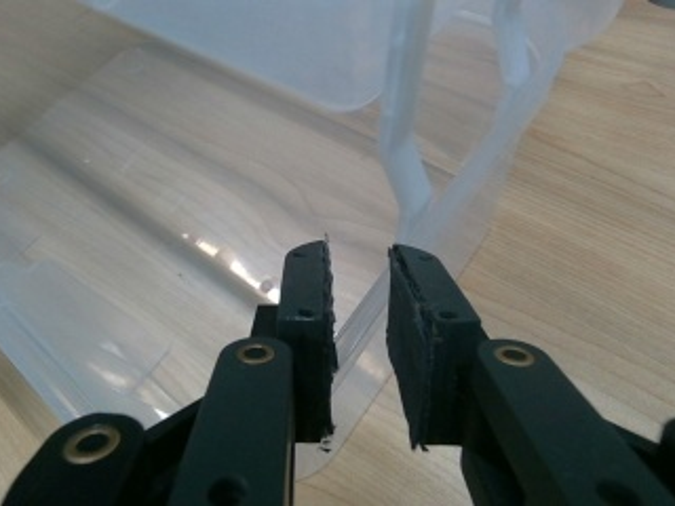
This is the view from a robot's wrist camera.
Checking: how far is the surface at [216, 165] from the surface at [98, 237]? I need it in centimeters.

About 8.0 centimeters.

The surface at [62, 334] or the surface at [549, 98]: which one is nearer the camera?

The surface at [62, 334].

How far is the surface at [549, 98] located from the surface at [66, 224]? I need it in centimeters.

About 29.3 centimeters.

